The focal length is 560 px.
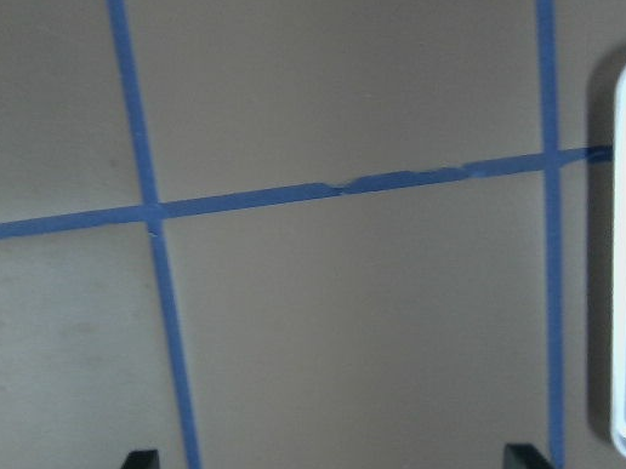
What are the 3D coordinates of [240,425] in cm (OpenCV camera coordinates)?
(-4.8, 12.8, 37.1)

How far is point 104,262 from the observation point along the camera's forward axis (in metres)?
0.350

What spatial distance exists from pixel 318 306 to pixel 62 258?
164mm

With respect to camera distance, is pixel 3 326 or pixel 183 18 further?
pixel 3 326

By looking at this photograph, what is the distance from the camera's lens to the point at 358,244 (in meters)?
0.350

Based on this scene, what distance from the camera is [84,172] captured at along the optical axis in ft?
1.113

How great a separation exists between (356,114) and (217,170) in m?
0.088

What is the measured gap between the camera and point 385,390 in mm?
368

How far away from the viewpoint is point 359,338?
361mm

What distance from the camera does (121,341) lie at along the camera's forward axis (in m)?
0.360

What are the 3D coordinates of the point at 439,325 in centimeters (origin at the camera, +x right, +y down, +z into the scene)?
(8.0, 5.8, 36.0)

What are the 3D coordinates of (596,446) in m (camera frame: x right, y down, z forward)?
(0.188, 0.141, 0.377)

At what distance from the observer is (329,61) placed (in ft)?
1.081

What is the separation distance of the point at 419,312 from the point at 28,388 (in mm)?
263

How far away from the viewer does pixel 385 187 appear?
344mm

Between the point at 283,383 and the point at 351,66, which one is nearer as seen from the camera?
the point at 351,66

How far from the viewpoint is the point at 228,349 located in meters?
0.361

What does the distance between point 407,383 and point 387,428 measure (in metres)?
0.034

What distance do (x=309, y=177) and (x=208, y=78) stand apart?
0.083 metres

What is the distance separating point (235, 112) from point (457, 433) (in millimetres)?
252
